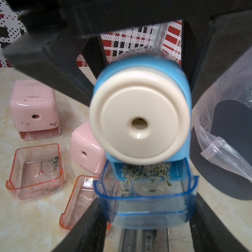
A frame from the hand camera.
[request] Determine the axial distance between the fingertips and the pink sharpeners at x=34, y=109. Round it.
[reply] Close to 0.12 m.
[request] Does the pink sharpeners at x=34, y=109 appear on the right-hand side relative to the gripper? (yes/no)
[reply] No
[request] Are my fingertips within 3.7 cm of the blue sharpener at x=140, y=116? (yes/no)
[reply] No
